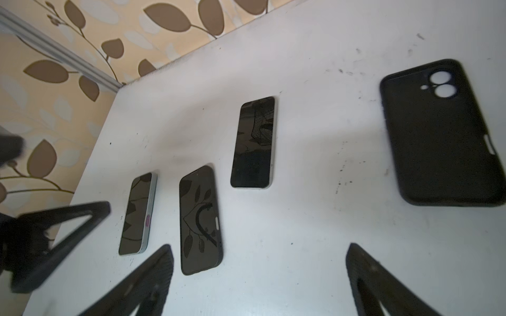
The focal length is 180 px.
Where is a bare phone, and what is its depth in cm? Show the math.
Position in the image: (253, 153)
Edges: (251, 188), (256, 100)
Size in pixels = sqrt((256 - 251)^2 + (188 - 100)^2) = 88 px
True size: about 14.5 cm
Distance = focal length * true size / size in pixels = 180 * 14.5 / 88 = 29.7 cm
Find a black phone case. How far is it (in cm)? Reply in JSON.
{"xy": [448, 169], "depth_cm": 17.0}
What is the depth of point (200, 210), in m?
0.29
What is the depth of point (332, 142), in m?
0.24
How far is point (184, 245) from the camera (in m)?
0.28
